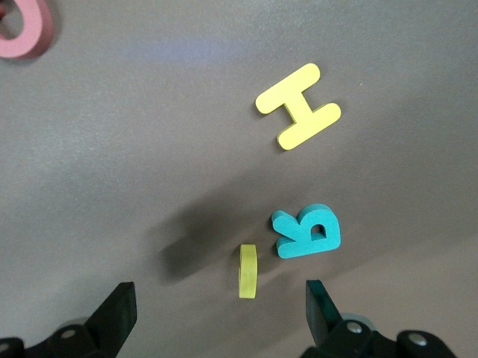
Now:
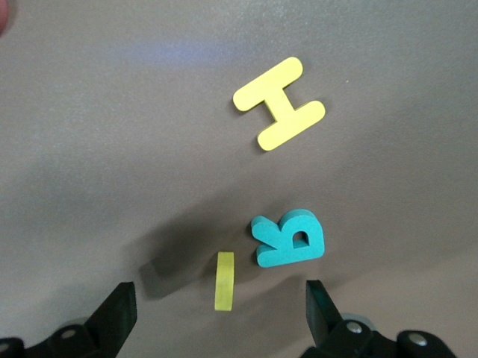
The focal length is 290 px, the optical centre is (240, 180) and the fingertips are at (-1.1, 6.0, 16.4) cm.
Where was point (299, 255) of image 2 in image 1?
[316, 247]
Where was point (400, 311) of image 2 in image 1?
[407, 301]
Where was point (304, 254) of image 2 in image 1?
[321, 246]
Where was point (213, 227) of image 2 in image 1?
[235, 220]
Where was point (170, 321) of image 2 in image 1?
[193, 307]
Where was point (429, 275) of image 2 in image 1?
[435, 265]
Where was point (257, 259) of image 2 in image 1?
[277, 250]
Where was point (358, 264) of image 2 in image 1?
[372, 255]
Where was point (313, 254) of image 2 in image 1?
[330, 246]
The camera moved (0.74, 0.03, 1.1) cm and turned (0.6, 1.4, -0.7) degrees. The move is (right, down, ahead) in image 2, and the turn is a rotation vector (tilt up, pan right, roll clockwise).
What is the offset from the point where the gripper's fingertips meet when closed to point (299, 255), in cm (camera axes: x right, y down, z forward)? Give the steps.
Same point in image 1: (316, 247)
Lens distortion: small
Without the rotation = (316, 247) rotated by (-0.6, -1.4, 0.7) degrees = (308, 251)
Shift in x = 308 − 299 = 9 px, too small to triangulate
Depth by eye ≈ 14.4 cm
Right of the camera = (x − centre x) × depth / focal length = (299 − 240) × 14.4 / 290 = 2.9 cm
Down from the camera = (y − centre y) × depth / focal length = (255 − 180) × 14.4 / 290 = 3.7 cm
From the fingertips = (right, down, depth) − fingertips = (2.9, 3.7, 14.4) − (-1.1, 6.0, 16.4) = (4.0, -2.3, -2.0) cm
Would closing now pinch that exact spot? no
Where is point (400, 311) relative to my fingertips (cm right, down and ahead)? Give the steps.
Same point in image 1: (407, 301)
Lens distortion: small
Without the rotation = (407, 301) rotated by (-0.6, -1.4, 0.7) degrees = (397, 305)
Shift in y = 305 − 311 = -6 px, too small to triangulate
Depth by eye ≈ 17.0 cm
Right of the camera ≈ 9.5 cm
Down from the camera ≈ 7.8 cm
From the fingertips = (right, down, depth) − fingertips = (9.5, 7.8, 17.0) − (-1.1, 6.0, 16.4) = (10.6, 1.8, 0.6) cm
Would closing now pinch that exact spot? no
